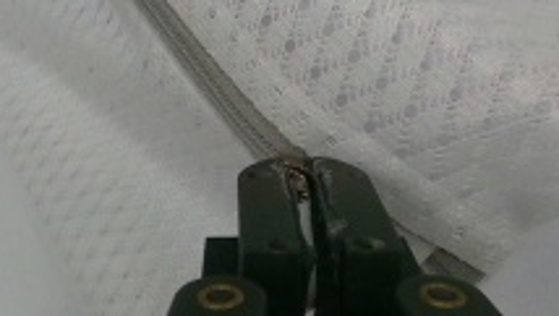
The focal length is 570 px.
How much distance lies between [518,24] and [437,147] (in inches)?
1.99

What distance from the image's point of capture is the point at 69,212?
0.150 metres

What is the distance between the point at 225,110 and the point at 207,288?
2.41 inches

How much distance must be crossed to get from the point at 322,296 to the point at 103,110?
10.1cm

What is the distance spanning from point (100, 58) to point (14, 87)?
31 millimetres

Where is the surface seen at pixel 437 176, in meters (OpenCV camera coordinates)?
(0.028, 0.003, 0.102)

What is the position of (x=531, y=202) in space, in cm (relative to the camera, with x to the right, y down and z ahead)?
(4.5, 0.8, 10.1)

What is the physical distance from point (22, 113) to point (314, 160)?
10.9 cm

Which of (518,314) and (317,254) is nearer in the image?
(317,254)

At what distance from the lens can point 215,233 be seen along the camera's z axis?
12.7 centimetres

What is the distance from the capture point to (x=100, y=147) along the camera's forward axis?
0.155 meters

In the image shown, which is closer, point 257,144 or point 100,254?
point 257,144

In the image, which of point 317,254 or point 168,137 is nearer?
point 317,254

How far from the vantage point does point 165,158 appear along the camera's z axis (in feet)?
0.471

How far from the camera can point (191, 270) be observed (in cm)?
12.5

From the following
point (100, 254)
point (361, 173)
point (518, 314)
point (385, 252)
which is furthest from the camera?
point (100, 254)

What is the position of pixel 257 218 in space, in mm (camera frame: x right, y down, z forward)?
(-3, 9, 82)

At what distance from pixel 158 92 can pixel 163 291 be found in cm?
5.3

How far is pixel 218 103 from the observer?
0.128 meters

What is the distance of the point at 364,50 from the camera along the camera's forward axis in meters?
0.111

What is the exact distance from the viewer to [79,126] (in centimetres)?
16.1

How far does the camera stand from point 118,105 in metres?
0.159

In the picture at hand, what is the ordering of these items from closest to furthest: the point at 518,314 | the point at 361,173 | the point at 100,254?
the point at 361,173, the point at 518,314, the point at 100,254
